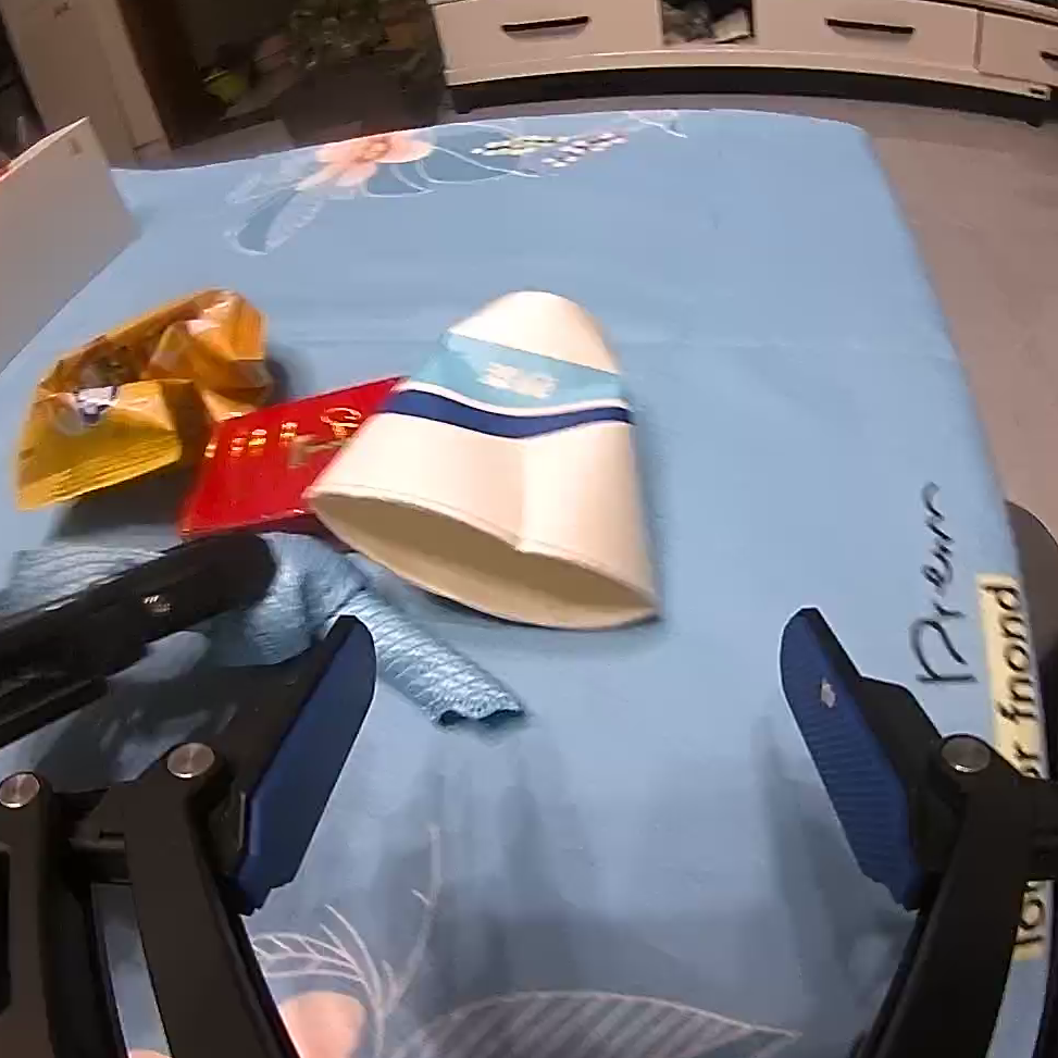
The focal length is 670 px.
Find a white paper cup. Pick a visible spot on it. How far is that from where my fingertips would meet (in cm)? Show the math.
Where the fingertips would meet: pixel (590, 634), depth ≈ 12.9 cm
White paper cup: pixel (507, 471), depth ≈ 16.4 cm
Forward = object depth − fingertip depth = 16.4 − 12.9 = 3.5 cm
Right of the fingertips ≈ -2.0 cm
Down from the fingertips ≈ -3.1 cm
Distance = √(forward² + right² + down²) = √(3.5² + (-2.0)² + (-3.1)²) = 5.1 cm
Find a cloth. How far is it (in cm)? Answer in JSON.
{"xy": [420, 667], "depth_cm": 16.4}
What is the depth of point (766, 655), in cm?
16.7
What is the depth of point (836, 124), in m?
0.379
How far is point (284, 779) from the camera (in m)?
0.074
